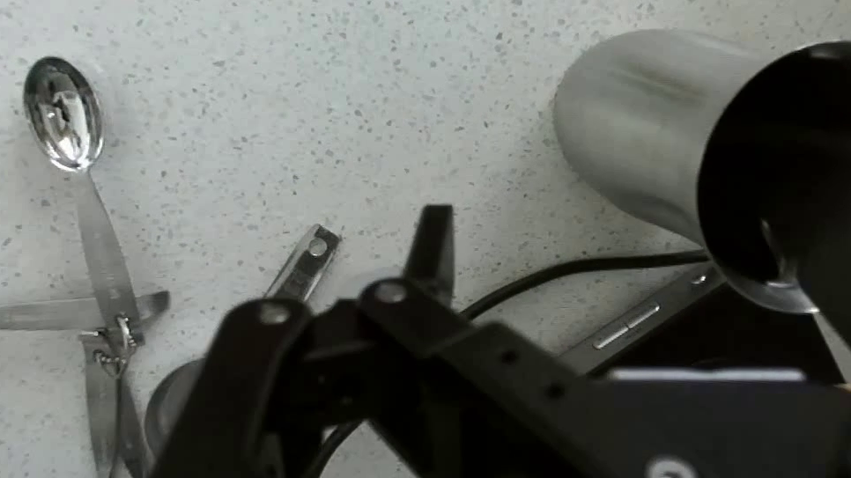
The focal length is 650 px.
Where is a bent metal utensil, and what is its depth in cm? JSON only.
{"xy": [61, 100], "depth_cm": 27.4}
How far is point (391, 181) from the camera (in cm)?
32.4
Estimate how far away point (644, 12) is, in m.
0.33
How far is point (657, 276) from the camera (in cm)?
36.7
